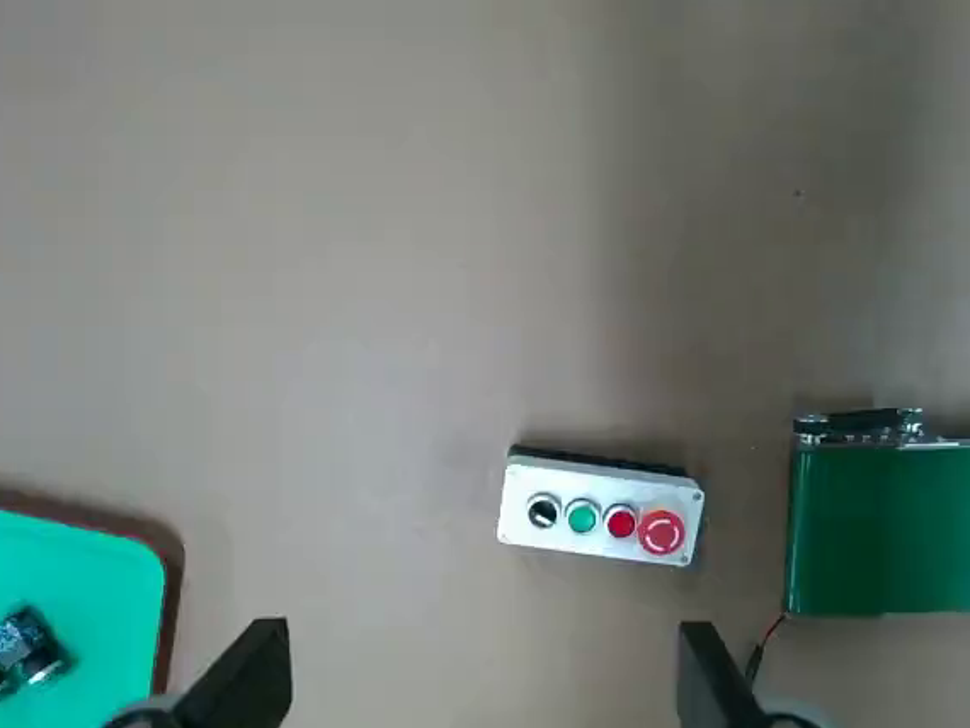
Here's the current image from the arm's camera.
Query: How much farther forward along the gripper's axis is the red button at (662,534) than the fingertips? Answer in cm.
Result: 38.1 cm
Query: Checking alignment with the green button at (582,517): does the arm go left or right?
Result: right
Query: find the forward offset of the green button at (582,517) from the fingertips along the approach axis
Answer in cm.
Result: 39.1 cm
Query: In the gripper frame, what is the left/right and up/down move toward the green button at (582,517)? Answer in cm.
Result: 5.1 cm to the right and 8.3 cm down
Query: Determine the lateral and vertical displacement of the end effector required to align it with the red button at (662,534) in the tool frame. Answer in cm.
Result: 11.6 cm to the right and 9.5 cm down
